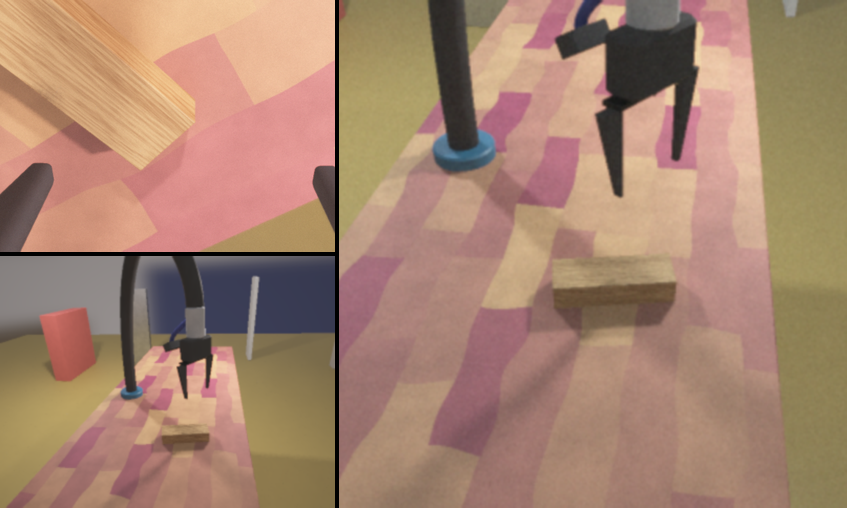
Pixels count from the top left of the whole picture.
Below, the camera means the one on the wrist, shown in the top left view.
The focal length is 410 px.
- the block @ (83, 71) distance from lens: 8.7 inches
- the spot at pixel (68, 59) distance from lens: 8.5 inches
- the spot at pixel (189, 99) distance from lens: 9.9 inches
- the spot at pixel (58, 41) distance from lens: 8.3 inches
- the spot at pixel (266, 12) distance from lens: 9.0 inches
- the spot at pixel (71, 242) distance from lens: 12.9 inches
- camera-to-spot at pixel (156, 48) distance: 9.6 inches
